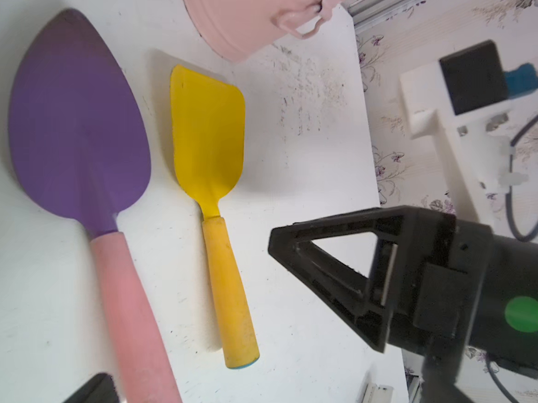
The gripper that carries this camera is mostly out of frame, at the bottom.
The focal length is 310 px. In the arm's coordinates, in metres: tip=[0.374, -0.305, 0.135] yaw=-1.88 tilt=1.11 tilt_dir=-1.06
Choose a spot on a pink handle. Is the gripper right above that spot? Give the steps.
Pink handle: at (143, 361)
Spot straight below the gripper: (89, 349)
Offset right in the picture ≈ 0.015 m
Offset up in the picture ≈ -0.005 m
Picture right, in the arm's axes = (cos(yaw), sin(yaw)) = (cos(-1.88), sin(-1.88)) = (-0.304, -0.953)
Picture up, in the arm's axes = (-sin(yaw), cos(yaw)) = (0.953, -0.304)
Move = offset right × picture right + offset up × picture up = 0.015 × (-0.304, -0.953) + (-0.005) × (0.953, -0.304) = (-0.009, -0.013) m
Target = tip + move = (0.374, -0.305) + (-0.009, -0.013) = (0.365, -0.318) m
Length of the move = √((-0.009)² + (-0.013)²) = 0.016 m
Lined up (within 0.02 m)? 0.016 < 0.02, so yes
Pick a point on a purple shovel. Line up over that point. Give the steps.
Purple shovel: at (78, 141)
Spot straight below the gripper: (89, 349)
Offset right in the picture ≈ -0.023 m
Offset up in the picture ≈ 0.104 m
Picture right, in the arm's axes = (cos(yaw), sin(yaw)) = (cos(-1.88), sin(-1.88)) = (-0.304, -0.953)
Picture up, in the arm's axes = (-sin(yaw), cos(yaw)) = (0.953, -0.304)
Move = offset right × picture right + offset up × picture up = -0.023 × (-0.304, -0.953) + 0.104 × (0.953, -0.304) = (0.106, -0.010) m
Target = tip + move = (0.374, -0.305) + (0.106, -0.010) = (0.480, -0.315) m
Length of the move = √(0.106² + (-0.010)²) = 0.106 m
Lined up to begin with (within 0.02 m)? 0.106 ≥ 0.02, so no
